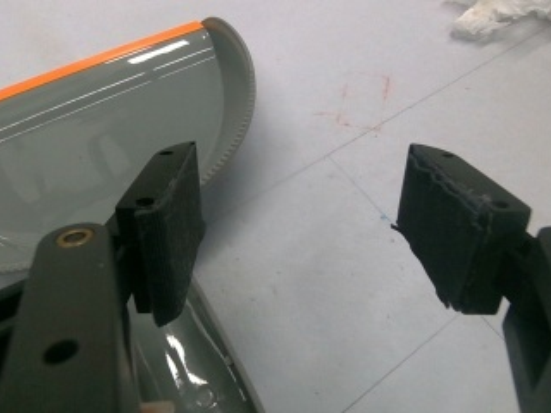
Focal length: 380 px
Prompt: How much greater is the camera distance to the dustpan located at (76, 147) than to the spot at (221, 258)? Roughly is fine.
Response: Approximately 3 cm

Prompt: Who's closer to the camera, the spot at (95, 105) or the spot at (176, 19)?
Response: The spot at (95, 105)

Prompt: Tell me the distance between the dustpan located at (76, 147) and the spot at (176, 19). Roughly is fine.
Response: Approximately 12 cm

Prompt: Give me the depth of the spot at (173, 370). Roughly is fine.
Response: Approximately 11 cm

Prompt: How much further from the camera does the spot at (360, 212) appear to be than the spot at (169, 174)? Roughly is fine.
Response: Approximately 8 cm

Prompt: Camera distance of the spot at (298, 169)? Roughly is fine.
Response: Approximately 19 cm

